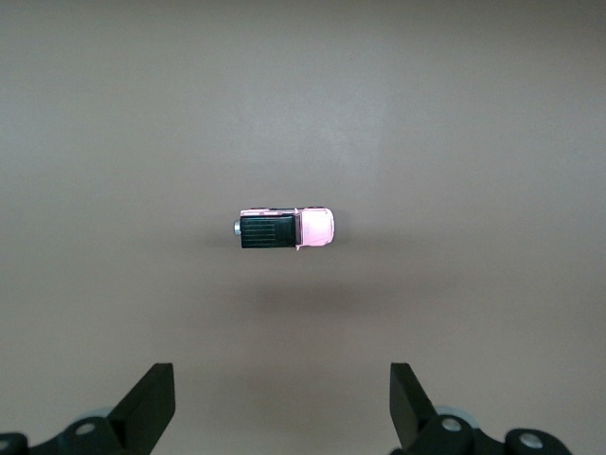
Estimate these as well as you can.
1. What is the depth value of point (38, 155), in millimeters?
501 mm
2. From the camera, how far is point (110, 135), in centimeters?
49.4 cm
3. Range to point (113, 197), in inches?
20.1 in
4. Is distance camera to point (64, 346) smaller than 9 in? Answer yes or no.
no
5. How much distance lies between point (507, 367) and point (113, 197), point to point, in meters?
0.628 m
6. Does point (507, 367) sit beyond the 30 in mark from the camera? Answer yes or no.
no
